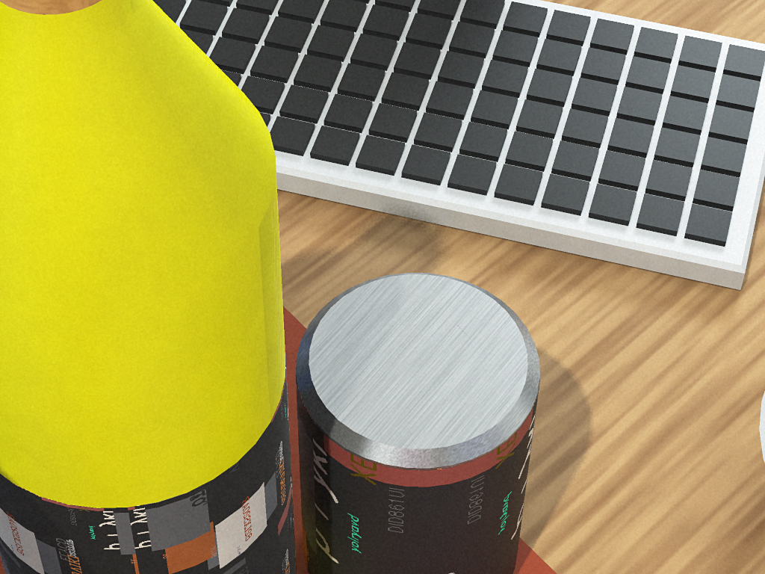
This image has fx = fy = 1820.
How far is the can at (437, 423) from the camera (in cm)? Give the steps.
Physical size ≈ 7.2 cm
Edge pixels: (297, 423), (533, 423)
Apparent size = 533 − 297 = 236 px
Depth = focal length × physical size / apparent size = 1820 × 7.2 / 236 = 55.5 cm
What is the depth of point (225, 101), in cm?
41.6
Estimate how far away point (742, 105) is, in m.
0.752
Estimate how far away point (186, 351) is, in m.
0.423
